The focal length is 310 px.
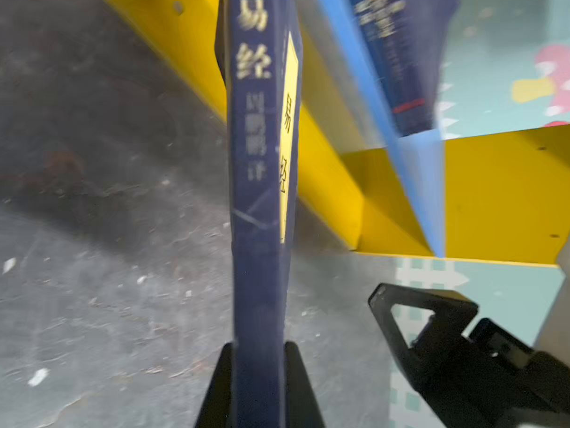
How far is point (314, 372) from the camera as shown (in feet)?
1.463

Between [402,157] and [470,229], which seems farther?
[470,229]

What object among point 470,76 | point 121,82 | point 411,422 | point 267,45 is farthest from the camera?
point 411,422

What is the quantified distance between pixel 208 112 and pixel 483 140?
47.6 cm

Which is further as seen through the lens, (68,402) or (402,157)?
(402,157)

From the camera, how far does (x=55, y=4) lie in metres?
0.166

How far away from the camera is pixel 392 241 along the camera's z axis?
556 mm

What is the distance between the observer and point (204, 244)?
10.74 inches

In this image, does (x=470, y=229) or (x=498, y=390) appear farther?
(x=470, y=229)

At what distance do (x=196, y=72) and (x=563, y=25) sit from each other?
655mm

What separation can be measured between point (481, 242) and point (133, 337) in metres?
0.479

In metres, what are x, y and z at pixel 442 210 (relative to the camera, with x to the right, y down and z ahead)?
(0.241, -0.008, 0.509)

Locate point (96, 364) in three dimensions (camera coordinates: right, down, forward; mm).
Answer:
(-118, 86, 195)

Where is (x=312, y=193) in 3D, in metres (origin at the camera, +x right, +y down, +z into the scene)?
(0.036, -0.028, 0.430)

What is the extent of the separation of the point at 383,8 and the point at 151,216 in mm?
197

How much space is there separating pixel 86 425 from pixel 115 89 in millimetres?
198

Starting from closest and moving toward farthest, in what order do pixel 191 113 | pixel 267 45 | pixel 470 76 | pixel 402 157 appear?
pixel 267 45, pixel 191 113, pixel 402 157, pixel 470 76

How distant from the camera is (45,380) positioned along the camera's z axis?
17.1 centimetres

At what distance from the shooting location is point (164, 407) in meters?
0.239

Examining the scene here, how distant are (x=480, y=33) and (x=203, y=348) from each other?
2.222 feet

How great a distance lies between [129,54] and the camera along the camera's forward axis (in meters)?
0.208

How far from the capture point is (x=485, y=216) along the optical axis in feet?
1.640

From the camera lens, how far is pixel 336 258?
0.522m
